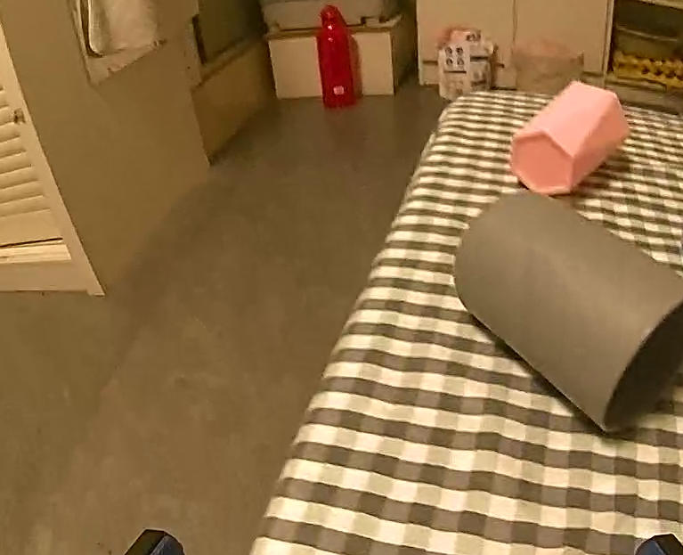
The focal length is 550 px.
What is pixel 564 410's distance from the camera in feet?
0.722

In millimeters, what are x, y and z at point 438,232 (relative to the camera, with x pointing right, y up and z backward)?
(59, 29, -335)

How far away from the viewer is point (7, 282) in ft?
4.313

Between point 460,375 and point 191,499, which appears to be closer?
point 460,375

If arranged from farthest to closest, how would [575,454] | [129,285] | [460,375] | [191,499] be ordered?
[129,285], [191,499], [460,375], [575,454]

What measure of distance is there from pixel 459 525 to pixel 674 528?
8.7 centimetres

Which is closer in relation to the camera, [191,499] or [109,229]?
[191,499]

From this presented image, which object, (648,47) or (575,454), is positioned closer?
(575,454)

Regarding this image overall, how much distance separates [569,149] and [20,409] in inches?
43.40

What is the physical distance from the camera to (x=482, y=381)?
23.7 cm

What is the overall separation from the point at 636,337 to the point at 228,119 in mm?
1818

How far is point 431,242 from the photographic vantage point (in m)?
0.327

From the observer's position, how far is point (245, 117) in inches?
76.41

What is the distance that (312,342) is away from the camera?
1015mm

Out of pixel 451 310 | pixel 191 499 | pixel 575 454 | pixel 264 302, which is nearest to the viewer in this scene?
pixel 575 454

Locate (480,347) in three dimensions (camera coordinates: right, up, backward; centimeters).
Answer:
(6.7, -3.3, -25.6)

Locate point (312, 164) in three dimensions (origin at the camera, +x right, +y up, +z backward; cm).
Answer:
(-9.0, 33.5, -159.6)

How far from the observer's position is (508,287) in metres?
0.219

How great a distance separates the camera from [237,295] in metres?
1.153

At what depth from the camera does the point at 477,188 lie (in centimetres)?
37.6

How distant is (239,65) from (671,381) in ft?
6.216

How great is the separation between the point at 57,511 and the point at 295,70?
1.728m

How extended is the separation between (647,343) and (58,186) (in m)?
1.151
